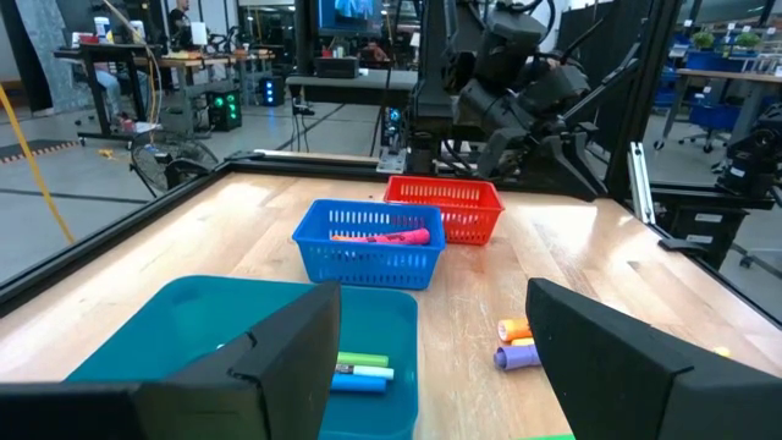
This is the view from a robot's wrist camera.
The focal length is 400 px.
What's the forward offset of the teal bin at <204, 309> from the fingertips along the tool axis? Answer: 16.5 cm.
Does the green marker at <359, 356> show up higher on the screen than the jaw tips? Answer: No.
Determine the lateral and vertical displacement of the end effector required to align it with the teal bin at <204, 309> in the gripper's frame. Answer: Left 15.7 cm / down 11.0 cm.
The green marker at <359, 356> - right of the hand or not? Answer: No.
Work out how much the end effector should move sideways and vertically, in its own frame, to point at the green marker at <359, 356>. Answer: Left 3.6 cm / down 13.7 cm.
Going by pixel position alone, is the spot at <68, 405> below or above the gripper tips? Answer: Below.
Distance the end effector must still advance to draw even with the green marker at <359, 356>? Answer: 14.6 cm.
